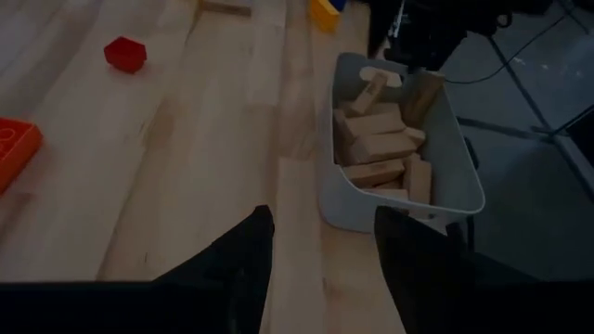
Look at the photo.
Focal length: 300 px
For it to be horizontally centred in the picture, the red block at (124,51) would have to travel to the right.
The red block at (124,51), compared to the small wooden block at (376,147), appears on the left side in the image.
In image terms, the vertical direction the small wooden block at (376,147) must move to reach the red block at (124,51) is up.
